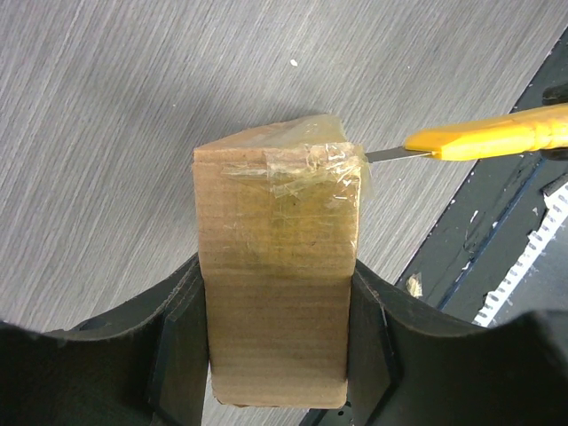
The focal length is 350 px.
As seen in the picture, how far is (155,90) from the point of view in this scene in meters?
0.252

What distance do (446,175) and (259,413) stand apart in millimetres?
294

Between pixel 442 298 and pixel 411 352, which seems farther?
pixel 442 298

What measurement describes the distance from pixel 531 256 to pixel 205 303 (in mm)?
375

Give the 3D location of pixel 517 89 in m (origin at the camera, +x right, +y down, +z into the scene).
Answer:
(0.209, -0.113, 0.309)

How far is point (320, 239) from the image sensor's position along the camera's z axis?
106 millimetres

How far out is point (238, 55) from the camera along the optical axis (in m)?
0.257

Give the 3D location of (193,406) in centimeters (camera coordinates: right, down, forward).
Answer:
(-2.6, 5.5, 10.0)

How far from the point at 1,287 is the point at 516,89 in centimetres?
46.2

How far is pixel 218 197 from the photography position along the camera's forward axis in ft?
0.340

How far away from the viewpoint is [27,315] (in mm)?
277

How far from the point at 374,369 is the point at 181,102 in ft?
0.772

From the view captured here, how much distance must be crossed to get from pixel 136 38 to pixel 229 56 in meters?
0.065

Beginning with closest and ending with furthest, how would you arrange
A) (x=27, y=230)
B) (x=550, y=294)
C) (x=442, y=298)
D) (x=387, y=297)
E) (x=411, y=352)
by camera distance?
(x=411, y=352), (x=387, y=297), (x=27, y=230), (x=442, y=298), (x=550, y=294)

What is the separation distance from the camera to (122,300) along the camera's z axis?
28.9 centimetres

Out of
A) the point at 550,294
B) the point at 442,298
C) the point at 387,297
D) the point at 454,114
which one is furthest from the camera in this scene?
the point at 550,294

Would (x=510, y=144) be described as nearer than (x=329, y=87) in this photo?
Yes

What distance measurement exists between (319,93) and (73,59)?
178 mm

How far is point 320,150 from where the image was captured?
0.321ft

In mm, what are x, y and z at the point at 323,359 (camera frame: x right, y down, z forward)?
(13, 49, 118)

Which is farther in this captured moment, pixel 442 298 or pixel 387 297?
pixel 442 298

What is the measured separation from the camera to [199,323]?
0.345 feet

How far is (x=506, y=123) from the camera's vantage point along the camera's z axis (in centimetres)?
9.8
